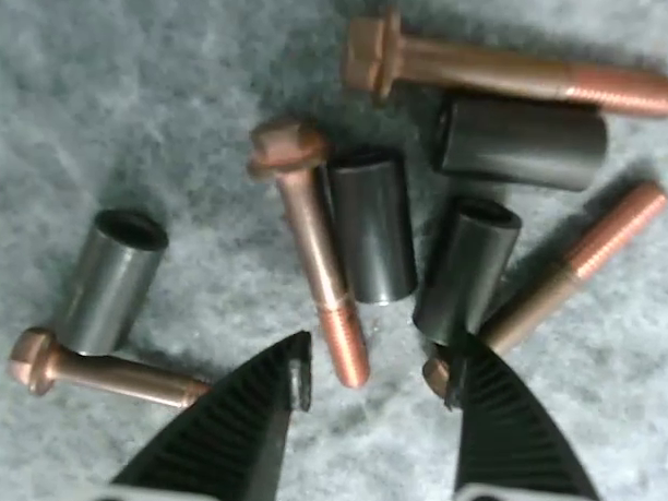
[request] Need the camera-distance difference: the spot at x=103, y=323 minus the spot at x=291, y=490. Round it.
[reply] -4 centimetres
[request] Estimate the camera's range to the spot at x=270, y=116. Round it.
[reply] 12 centimetres
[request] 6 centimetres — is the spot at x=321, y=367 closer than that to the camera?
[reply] nope
